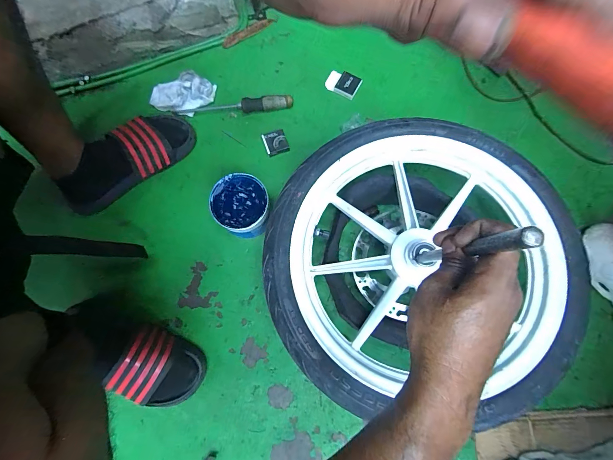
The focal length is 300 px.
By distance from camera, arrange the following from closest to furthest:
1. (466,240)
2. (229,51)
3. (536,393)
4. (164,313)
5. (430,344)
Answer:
(430,344)
(466,240)
(536,393)
(164,313)
(229,51)

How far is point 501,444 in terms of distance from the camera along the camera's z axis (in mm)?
507

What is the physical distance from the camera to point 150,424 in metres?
0.525

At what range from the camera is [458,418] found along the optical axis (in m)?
0.197

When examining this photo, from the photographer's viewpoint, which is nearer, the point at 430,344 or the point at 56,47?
the point at 430,344

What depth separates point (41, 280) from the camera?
1.663 ft

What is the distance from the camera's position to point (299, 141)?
630 mm

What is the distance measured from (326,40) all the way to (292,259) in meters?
0.548

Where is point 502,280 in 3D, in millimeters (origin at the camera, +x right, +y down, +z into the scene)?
(138, 36, 209)

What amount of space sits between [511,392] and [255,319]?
0.401m

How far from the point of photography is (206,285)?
1.876ft

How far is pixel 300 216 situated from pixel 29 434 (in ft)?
1.126

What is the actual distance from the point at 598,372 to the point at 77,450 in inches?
30.33

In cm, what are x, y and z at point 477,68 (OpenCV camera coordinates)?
(37.8, -35.7, 65.4)

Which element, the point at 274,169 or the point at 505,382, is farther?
the point at 274,169

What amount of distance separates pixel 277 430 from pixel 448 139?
568 mm

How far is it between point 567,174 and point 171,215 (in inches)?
31.97

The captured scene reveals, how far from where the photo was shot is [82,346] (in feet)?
1.610

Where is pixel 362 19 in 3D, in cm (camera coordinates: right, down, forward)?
(2.0, -7.4, 10.4)

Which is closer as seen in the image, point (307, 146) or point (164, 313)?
point (164, 313)

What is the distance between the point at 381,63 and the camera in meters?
0.670

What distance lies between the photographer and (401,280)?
0.439 metres

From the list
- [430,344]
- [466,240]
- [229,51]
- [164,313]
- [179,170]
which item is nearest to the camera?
[430,344]
